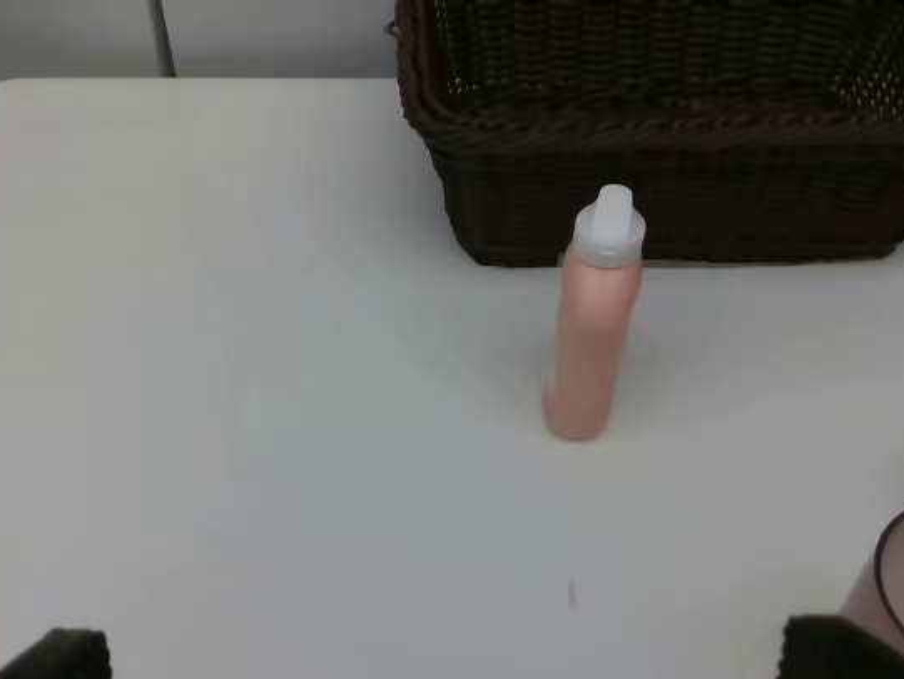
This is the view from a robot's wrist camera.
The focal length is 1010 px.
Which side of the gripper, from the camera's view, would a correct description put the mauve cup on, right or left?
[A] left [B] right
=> B
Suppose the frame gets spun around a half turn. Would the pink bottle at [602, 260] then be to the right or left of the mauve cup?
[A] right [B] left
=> A
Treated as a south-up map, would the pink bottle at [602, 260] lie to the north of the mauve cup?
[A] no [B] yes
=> A
